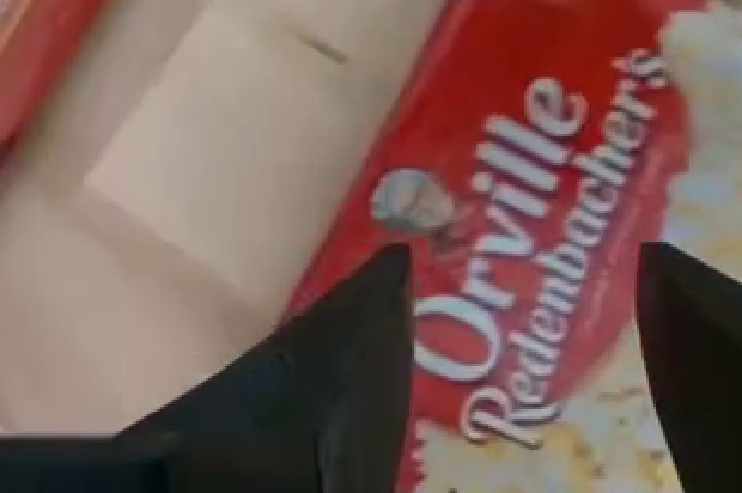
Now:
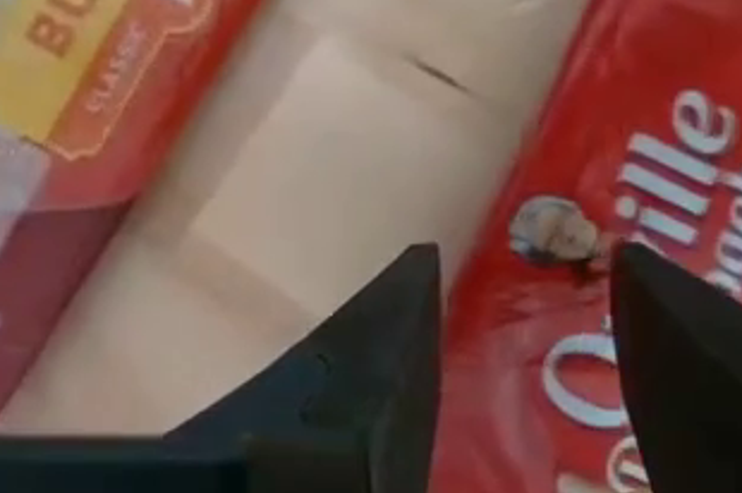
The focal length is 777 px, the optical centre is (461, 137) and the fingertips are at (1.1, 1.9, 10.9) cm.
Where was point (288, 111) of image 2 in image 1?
[172, 69]
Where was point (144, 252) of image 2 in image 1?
[29, 190]
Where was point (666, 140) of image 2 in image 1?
[520, 122]
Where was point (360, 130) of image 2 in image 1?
[243, 94]
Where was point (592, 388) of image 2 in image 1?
[451, 345]
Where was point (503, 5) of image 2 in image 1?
out of view
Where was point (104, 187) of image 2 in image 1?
out of view
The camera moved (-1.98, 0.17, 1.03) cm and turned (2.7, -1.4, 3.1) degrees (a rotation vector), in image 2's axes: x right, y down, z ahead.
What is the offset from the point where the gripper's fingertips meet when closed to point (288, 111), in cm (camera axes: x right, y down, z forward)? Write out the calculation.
In image 1: (172, 69)
Lens distortion: small
With the camera's turn undone = (172, 69) rotated by (-2.7, 1.4, -3.1) degrees = (192, 121)
Disparity in x = 192 - 288 = -96 px
Pixels from centre = 192 - 461 = -269 px
Depth = (focal length · move right - pixels from centre · move ahead) / disparity = (777 · (-1.98) - (-269) · 1.03) / (-96) = (-1538.46 - (-277.07)) / (-96) = -1261.39 / (-96) = 13.1 cm
Right of the camera = (x - centre x) · depth / focal length = (288 - 461) · 13.1 / 777 = -2.9 cm
Down from the camera = (y - centre y) · depth / focal length = (111 - 137) · 13.1 / 777 = -0.4 cm
From the fingertips = (right, down, depth) - fingertips = (-2.9, -0.4, 13.1) - (1.1, 1.9, 10.9) = (-4.0, -2.3, 2.2) cm
Between the fingers? no
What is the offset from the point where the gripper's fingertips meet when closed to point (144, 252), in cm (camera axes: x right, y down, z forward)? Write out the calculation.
In image 1: (29, 190)
Lens distortion: small
With the camera's turn undone = (29, 190) rotated by (-2.7, 1.4, -3.1) degrees = (56, 249)
Disparity in x = 56 - 144 = -88 px
Pixels from centre = 56 - 461 = -405 px
Depth = (focal length · move right - pixels from centre · move ahead) / disparity = (777 · (-1.98) - (-405) · 1.03) / (-88) = (-1538.46 - (-417.15)) / (-88) = -1121.31 / (-88) = 12.7 cm
Right of the camera = (x - centre x) · depth / focal length = (144 - 461) · 12.7 / 777 = -5.2 cm
Down from the camera = (y - centre y) · depth / focal length = (252 - 137) · 12.7 / 777 = 1.9 cm
From the fingertips = (right, down, depth) - fingertips = (-5.2, 1.9, 12.7) - (1.1, 1.9, 10.9) = (-6.3, 0.0, 1.8) cm
Between the fingers? no
